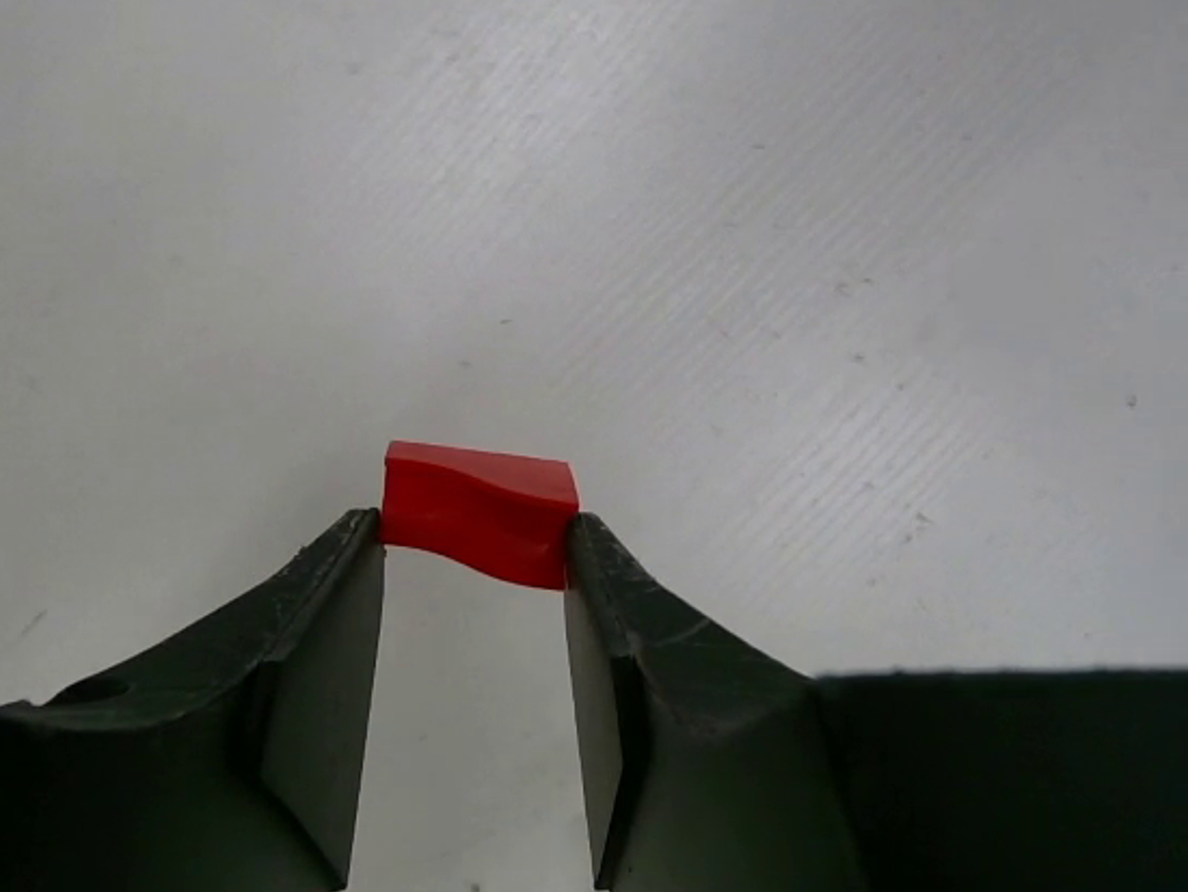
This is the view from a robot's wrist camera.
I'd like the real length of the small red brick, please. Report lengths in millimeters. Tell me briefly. My estimate is 31 mm.
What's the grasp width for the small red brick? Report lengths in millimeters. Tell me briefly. Looks like 19 mm.
